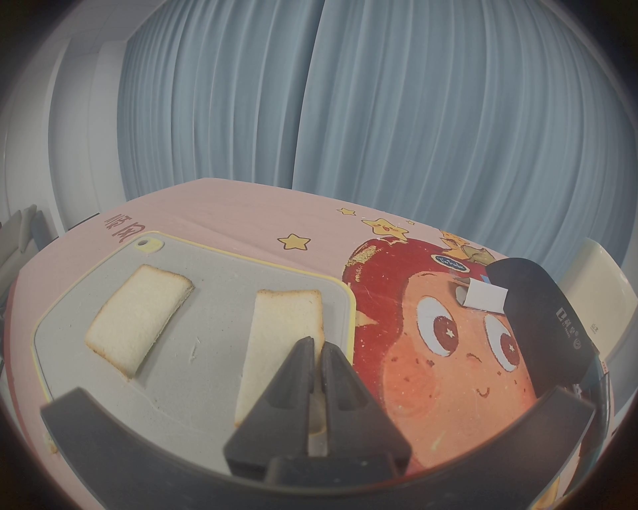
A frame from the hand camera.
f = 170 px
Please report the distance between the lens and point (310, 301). 11.2 centimetres
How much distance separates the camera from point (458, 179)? 60.4 centimetres
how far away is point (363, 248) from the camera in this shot 20.9 centimetres
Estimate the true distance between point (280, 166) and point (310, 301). 90.0 centimetres
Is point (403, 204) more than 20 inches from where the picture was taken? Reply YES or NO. YES
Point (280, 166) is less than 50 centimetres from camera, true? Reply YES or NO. NO
